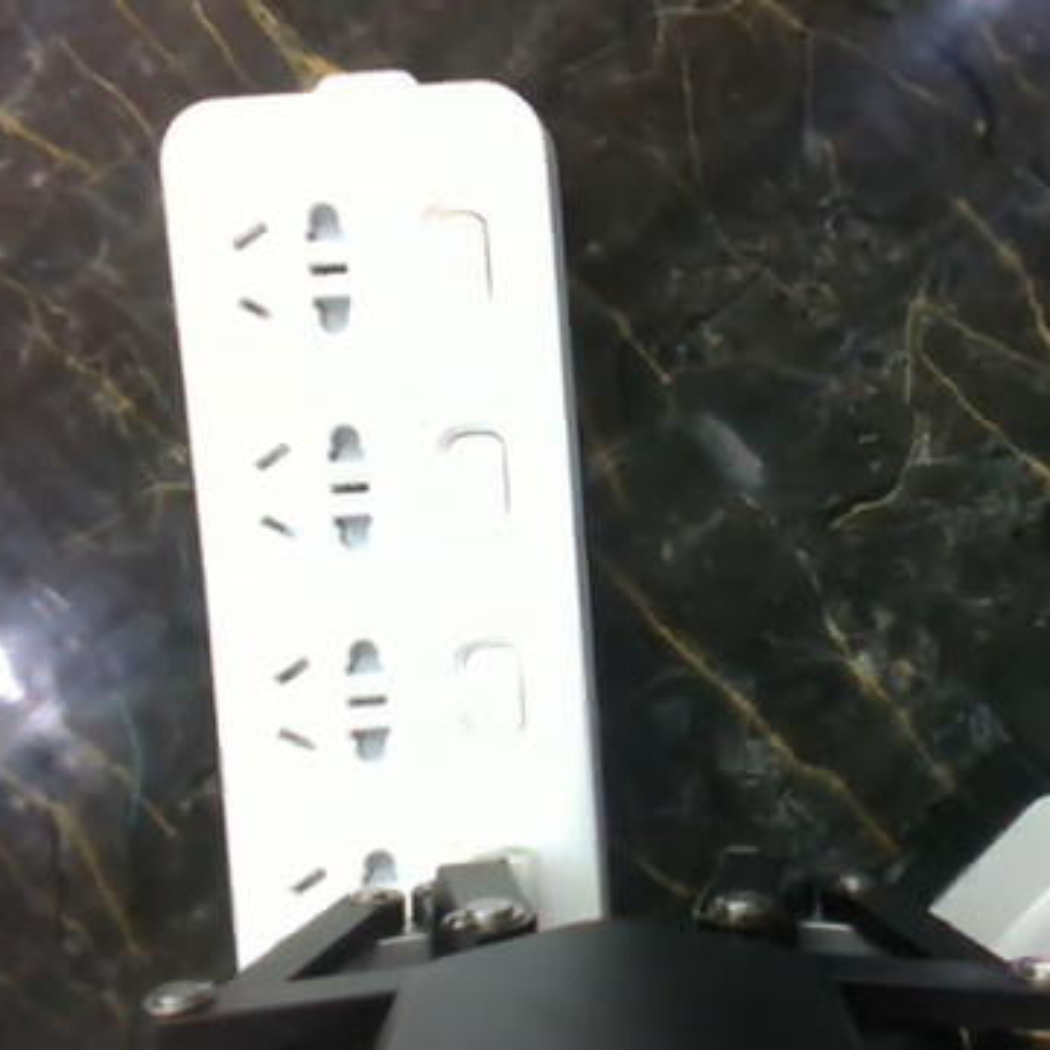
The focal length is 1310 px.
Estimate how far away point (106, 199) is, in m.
0.274
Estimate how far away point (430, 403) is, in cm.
24.9
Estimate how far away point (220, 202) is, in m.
0.245
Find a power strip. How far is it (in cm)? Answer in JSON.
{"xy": [360, 193], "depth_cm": 24.5}
